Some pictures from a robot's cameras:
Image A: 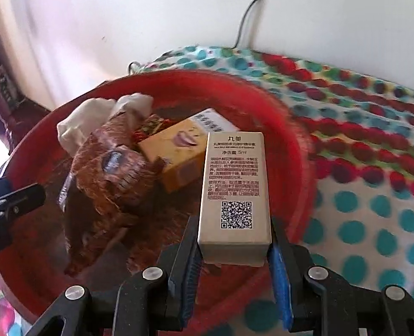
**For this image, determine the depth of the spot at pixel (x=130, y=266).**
around 18.9cm

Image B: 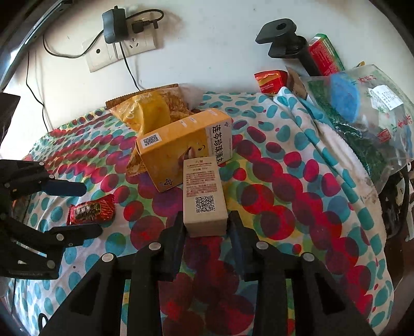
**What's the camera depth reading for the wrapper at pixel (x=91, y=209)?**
around 12.3cm

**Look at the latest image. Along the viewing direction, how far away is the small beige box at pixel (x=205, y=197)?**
around 11.0cm

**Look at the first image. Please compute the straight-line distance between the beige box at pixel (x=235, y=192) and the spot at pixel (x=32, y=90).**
around 187.3cm

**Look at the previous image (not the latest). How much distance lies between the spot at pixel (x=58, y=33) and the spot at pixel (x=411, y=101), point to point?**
around 107.9cm

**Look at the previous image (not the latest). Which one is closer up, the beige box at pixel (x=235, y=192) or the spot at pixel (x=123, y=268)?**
the beige box at pixel (x=235, y=192)

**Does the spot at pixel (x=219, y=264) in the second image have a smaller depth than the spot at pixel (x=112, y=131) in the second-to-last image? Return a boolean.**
true

